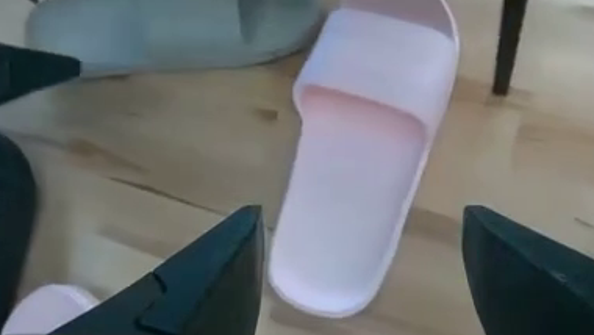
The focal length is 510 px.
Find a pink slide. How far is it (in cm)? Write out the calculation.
Position in the image: (361, 151)
Opposite edges: (301, 121), (424, 165)
Span in the image = √((424 - 301)² + (165 - 121)²) = 131 px
Physical span ≈ 9.0 cm
Depth = focal length × physical span / span in the image = 510 × 9.0 / 131 = 35.0 cm
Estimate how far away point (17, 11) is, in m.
0.491
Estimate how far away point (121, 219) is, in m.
0.398
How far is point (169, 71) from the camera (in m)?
0.430
